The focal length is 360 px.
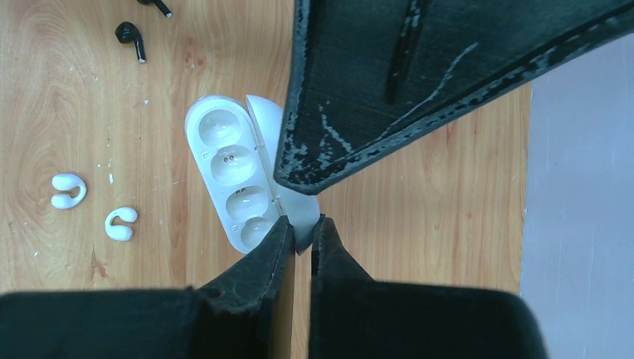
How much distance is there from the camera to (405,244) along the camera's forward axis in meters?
0.409

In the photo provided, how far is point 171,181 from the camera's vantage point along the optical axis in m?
0.311

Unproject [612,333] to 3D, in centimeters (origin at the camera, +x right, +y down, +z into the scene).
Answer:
(32.2, 16.7, 38.4)

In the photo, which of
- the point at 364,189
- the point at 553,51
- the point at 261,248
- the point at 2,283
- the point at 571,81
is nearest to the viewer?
the point at 553,51

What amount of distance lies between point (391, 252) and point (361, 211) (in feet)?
0.204

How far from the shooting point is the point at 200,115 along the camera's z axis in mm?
123

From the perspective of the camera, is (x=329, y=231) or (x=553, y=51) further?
(x=329, y=231)

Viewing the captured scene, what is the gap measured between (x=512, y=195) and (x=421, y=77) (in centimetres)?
46.6

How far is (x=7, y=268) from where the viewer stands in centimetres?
26.7

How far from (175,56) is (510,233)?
1.486 feet

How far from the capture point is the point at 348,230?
0.381 metres

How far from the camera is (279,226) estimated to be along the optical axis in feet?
0.426

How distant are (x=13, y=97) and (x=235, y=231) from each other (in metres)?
0.249

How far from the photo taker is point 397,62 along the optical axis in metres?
0.075

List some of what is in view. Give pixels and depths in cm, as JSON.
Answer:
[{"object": "white earbuds", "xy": [67, 185], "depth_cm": 27.2}, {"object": "white charging case", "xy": [227, 174], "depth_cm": 12.9}]

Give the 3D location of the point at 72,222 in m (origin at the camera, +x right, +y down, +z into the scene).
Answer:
(-0.197, 0.035, 0.283)

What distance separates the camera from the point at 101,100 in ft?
0.947

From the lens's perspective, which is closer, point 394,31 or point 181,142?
point 394,31
